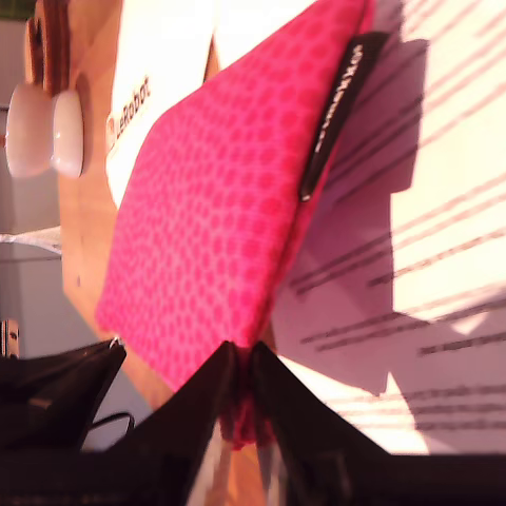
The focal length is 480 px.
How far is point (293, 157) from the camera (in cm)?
13.2
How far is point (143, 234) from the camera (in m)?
0.210
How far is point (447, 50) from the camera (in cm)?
13.5
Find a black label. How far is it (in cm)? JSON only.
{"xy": [336, 111], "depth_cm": 12.8}
